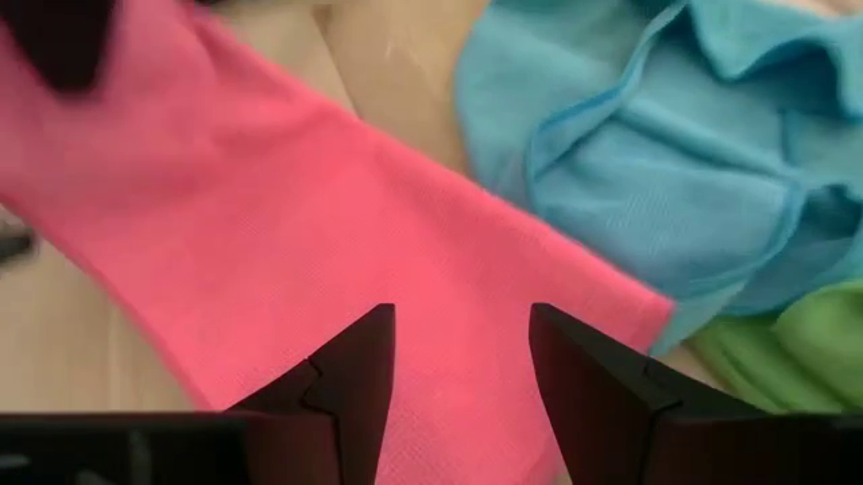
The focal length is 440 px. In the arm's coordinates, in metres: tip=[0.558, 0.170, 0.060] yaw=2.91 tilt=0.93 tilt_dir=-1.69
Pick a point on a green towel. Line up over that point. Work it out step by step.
Green towel: pixel (786, 356)
Going straight down, the gripper lands at: (479, 377)
Error right in the image: about 0.101 m
Error up in the image: about 0.002 m
Image right, in the arm's axes = (cos(yaw), sin(yaw)) = (cos(2.91), sin(2.91)) = (-0.973, 0.230)
Image up, in the arm's axes = (-sin(yaw), cos(yaw)) = (-0.230, -0.973)
Move = error right * image right + error up * image up = 0.101 * (-0.973, 0.230) + 0.002 * (-0.230, -0.973) = (-0.099, 0.021) m
Target = tip + move = (0.558, 0.170) + (-0.099, 0.021) = (0.459, 0.191) m
Length of the move = sqrt((-0.099)^2 + 0.021^2) = 0.101 m
Already lined up (within 0.02 m)? 0.101 >= 0.02, so no
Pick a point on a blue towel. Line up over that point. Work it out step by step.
Blue towel: pixel (661, 113)
Going straight down, the gripper lands at: (479, 377)
Error right in the image: about 0.088 m
Error up in the image: about 0.110 m
Image right, in the arm's axes = (cos(yaw), sin(yaw)) = (cos(2.91), sin(2.91)) = (-0.973, 0.230)
Image up, in the arm's axes = (-sin(yaw), cos(yaw)) = (-0.230, -0.973)
Move = error right * image right + error up * image up = 0.088 * (-0.973, 0.230) + 0.110 * (-0.230, -0.973) = (-0.111, -0.087) m
Target = tip + move = (0.558, 0.170) + (-0.111, -0.087) = (0.447, 0.083) m
Length of the move = sqrt((-0.111)^2 + (-0.087)^2) = 0.141 m
Already lined up (within 0.02 m)? 0.141 >= 0.02, so no
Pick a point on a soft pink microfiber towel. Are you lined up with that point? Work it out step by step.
Soft pink microfiber towel: pixel (166, 209)
Going straight down, the gripper lands at: (479, 377)
Error right in the image: about -0.136 m
Error up in the image: about 0.075 m
Image right, in the arm's axes = (cos(yaw), sin(yaw)) = (cos(2.91), sin(2.91)) = (-0.973, 0.230)
Image up, in the arm's axes = (-sin(yaw), cos(yaw)) = (-0.230, -0.973)
Move = error right * image right + error up * image up = -0.136 * (-0.973, 0.230) + 0.075 * (-0.230, -0.973) = (0.115, -0.104) m
Target = tip + move = (0.558, 0.170) + (0.115, -0.104) = (0.673, 0.066) m
Length of the move = sqrt(0.115^2 + (-0.104)^2) = 0.155 m
Lined up (within 0.02 m)? 0.155 >= 0.02, so no
